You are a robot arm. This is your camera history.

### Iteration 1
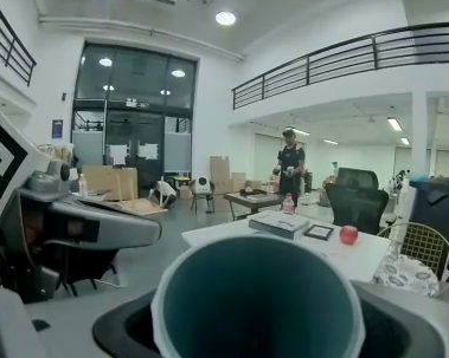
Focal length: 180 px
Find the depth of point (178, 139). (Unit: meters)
5.85

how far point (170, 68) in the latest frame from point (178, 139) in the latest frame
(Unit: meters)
2.35


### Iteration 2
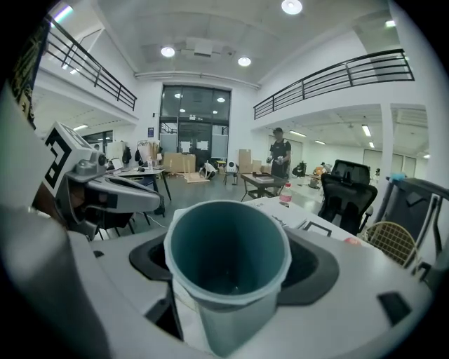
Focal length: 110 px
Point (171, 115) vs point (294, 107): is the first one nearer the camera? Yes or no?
no


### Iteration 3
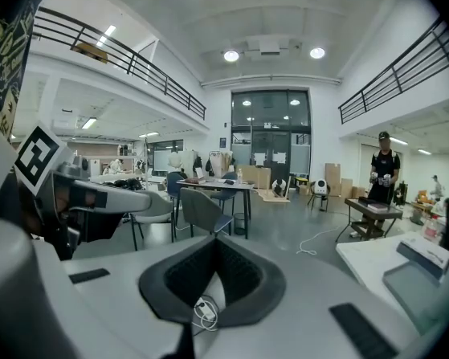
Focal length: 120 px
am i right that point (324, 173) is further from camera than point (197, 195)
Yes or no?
yes

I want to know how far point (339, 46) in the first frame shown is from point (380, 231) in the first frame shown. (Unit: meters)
3.63

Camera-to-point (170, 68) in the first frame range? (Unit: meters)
5.45

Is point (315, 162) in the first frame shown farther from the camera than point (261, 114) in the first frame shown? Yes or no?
yes

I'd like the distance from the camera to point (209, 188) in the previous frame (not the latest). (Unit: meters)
3.02

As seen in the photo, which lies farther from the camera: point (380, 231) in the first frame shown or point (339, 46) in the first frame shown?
point (339, 46) in the first frame shown

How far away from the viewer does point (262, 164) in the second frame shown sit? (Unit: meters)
6.04

